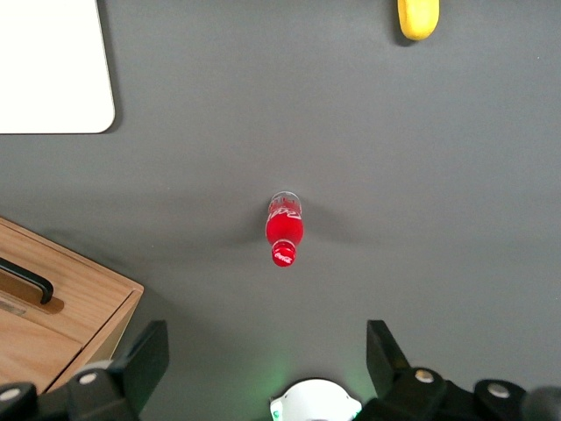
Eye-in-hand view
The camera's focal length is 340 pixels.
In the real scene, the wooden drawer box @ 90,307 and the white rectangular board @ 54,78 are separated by 345 millimeters, point to point.
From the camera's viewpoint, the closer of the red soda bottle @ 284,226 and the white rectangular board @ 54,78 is the red soda bottle.
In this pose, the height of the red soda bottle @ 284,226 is 187 millimeters.
